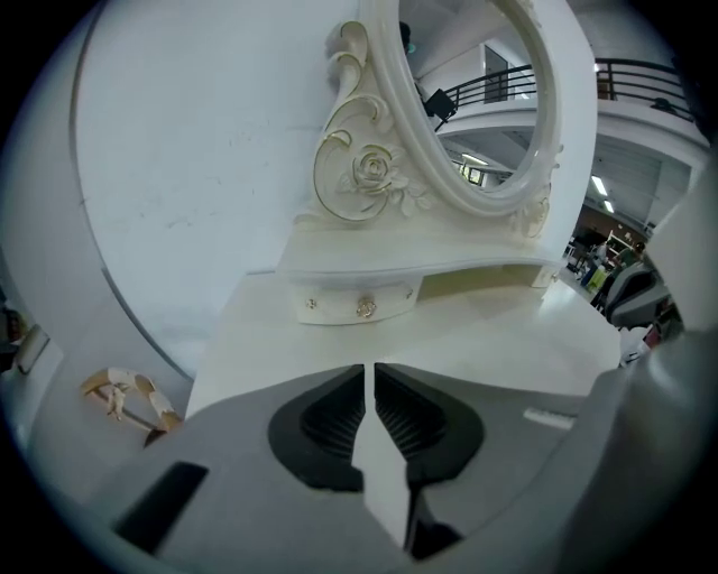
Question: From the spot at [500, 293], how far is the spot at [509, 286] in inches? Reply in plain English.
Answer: 2.7 inches or so.

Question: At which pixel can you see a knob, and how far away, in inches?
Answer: [366, 307], 9.2 inches

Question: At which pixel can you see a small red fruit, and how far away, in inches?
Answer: I can't find the small red fruit in this picture.

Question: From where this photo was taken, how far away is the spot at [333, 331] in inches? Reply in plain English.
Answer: Estimated at 9.2 inches.

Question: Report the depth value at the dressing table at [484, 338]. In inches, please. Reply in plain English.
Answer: Around 9.3 inches.

